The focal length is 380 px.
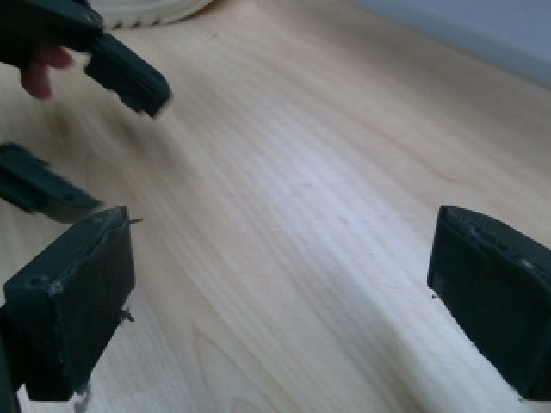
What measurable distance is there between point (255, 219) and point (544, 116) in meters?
0.140

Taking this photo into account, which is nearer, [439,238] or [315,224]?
[439,238]

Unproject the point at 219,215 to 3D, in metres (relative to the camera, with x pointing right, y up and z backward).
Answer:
(-0.027, -0.005, -0.181)

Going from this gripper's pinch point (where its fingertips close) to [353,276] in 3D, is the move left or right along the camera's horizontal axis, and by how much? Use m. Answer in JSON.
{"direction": "right", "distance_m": 0.031}

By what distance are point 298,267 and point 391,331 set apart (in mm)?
44

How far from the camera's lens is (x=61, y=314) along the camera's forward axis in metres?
0.061

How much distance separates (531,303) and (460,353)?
0.268 ft

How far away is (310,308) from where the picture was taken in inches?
6.06

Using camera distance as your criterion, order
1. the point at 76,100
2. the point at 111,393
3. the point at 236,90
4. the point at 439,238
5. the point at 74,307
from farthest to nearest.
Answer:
the point at 76,100
the point at 236,90
the point at 111,393
the point at 439,238
the point at 74,307

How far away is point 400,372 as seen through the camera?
139 mm

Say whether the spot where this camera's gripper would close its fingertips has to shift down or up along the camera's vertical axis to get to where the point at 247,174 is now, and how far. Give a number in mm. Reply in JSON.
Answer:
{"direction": "up", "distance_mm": 23}

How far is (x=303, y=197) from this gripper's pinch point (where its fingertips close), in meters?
0.067

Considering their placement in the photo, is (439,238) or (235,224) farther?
(235,224)

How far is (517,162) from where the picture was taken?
0.554ft

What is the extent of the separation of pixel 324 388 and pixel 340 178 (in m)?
0.091

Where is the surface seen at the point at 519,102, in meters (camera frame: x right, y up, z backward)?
(0.114, 0.049, -0.183)

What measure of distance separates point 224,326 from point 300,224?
0.182ft

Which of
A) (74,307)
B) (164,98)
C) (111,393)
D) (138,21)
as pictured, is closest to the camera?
(74,307)

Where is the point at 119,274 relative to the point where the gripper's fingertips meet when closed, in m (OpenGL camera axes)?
(-0.037, -0.009, 0.030)

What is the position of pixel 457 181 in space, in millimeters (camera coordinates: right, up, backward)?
(79, 11, -169)

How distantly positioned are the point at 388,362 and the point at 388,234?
0.051m

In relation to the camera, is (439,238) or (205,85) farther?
(205,85)

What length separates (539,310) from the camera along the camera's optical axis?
0.218 feet

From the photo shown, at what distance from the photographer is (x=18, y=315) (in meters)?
0.060

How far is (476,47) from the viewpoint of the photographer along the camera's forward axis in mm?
197

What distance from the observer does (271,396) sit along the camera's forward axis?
14.1 centimetres

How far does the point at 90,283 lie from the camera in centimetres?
7.0
